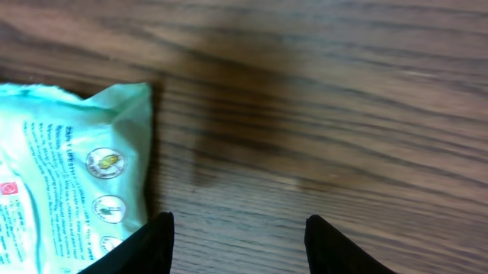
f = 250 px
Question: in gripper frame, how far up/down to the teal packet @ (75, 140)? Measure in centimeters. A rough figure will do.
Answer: up 3 cm

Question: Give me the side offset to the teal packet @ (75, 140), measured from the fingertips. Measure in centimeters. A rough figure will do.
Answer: left 6 cm

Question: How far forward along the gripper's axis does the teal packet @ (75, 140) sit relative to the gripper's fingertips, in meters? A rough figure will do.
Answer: around 0.01 m

